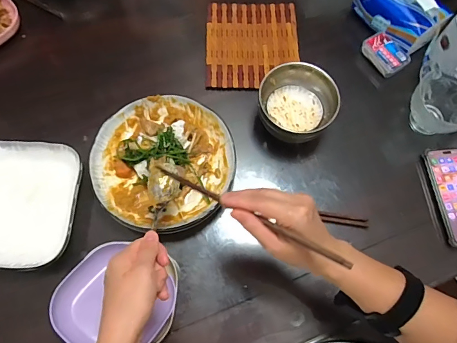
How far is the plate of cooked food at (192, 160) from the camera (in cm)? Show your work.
Edges: (89, 163), (236, 163)
Real size: about 23.8 cm
Size in the image = 236 - 89 = 147 px
Focal length: about 360 px
Depth = focal length * real size / size in the image = 360 * 23.8 / 147 = 58.3 cm
